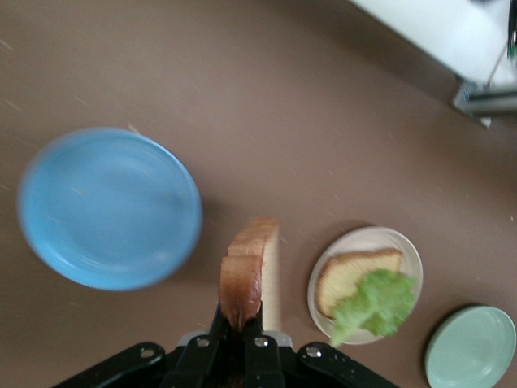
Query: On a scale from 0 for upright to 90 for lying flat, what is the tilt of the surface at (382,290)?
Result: 70 degrees.
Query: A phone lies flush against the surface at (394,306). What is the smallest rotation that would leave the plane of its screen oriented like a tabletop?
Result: 9 degrees.
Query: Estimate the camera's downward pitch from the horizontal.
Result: 72 degrees.
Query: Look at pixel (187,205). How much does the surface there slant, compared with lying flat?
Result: 26 degrees.
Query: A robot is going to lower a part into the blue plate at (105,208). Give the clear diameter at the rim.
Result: 19 centimeters.
